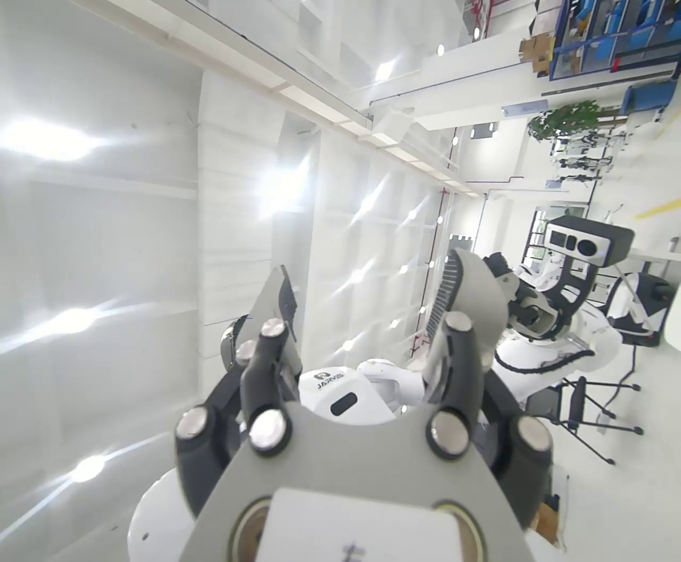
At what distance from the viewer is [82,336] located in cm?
364.0

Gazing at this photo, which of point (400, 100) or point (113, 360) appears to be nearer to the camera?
point (113, 360)

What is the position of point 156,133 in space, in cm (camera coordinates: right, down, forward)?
(-342.9, -216.2, 398.1)

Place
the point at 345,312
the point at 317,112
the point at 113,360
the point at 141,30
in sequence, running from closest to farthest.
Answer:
the point at 141,30
the point at 113,360
the point at 317,112
the point at 345,312

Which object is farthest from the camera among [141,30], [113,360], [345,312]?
[345,312]

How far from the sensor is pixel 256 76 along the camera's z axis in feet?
14.480

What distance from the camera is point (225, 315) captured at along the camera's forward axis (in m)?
5.007

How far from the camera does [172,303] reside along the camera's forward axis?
14.302 ft

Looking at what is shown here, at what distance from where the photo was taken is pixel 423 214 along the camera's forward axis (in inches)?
314.83

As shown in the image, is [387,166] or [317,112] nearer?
[317,112]

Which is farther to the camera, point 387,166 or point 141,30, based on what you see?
point 387,166

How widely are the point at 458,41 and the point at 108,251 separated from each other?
8261mm

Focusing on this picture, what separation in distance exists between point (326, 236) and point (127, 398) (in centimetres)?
471.6

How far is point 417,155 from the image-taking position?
6.311m

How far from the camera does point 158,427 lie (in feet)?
14.451

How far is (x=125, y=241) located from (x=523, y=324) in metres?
5.389

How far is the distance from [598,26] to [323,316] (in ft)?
21.767

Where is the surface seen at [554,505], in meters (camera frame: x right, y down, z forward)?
(2.527, 3.182, 3.088)

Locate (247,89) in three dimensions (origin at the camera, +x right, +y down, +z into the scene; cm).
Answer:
(-215.3, -328.4, 449.6)

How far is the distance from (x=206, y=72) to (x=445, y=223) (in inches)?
290.15

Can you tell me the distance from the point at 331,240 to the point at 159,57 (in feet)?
14.132

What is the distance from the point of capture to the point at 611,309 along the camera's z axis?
2306 mm

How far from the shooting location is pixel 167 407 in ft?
14.680
